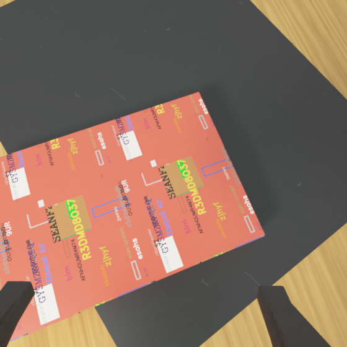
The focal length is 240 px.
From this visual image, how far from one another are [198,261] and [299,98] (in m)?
0.194

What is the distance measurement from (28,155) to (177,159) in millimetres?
124

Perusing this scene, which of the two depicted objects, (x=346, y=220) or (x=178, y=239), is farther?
(x=346, y=220)

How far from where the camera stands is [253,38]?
269mm

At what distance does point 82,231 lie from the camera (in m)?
0.187

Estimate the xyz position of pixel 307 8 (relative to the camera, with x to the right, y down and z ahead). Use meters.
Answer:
(0.156, -0.191, 0.282)

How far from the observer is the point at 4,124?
23.5 centimetres

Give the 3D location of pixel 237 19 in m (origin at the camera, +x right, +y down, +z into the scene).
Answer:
(0.072, -0.175, 0.275)

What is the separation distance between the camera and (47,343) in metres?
0.189

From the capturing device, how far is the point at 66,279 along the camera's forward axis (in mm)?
178

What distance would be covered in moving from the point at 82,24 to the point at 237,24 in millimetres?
172

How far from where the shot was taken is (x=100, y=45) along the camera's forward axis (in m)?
0.262

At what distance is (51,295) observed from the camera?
175 mm

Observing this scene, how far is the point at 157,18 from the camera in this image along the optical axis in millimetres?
273

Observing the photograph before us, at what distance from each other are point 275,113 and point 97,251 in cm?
21.1

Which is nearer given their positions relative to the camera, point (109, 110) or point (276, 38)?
point (109, 110)

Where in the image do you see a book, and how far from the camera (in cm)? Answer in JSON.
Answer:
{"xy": [118, 208], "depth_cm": 19.2}

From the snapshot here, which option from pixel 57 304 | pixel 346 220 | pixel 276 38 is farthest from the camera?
pixel 276 38
